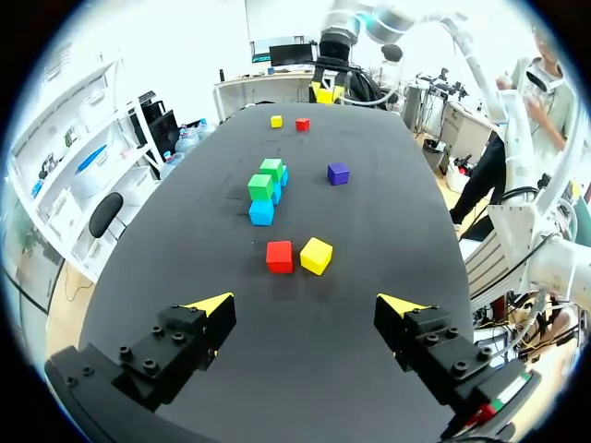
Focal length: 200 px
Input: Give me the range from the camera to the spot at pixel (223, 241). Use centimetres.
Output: Close to 28.4 cm.
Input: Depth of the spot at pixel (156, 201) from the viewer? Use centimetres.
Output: Its depth is about 36.0 cm.
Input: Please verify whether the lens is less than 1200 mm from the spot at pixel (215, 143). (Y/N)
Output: Y
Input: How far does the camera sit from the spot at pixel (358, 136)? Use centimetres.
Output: The spot at pixel (358, 136) sits about 50.0 cm away.
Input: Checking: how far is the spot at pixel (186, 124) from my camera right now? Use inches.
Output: About 65.8 in from the camera.
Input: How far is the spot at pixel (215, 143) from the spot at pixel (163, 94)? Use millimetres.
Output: Looks like 2038 mm.
